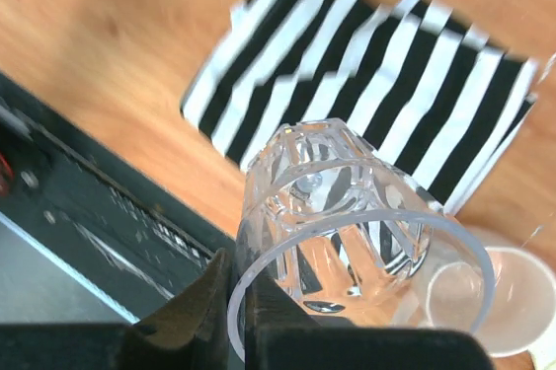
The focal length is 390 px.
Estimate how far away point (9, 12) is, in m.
0.437
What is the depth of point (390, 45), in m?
0.339
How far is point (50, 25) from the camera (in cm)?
42.7
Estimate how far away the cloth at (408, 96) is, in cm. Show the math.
Physical span ≈ 28.5 cm
Endpoints: (210, 55), (522, 120)
Span in the image = sqrt((522 - 210)^2 + (120 - 55)^2) = 319 px
Distance from the camera = focal length * physical span / span in the image = 390 * 28.5 / 319 = 34.8 cm
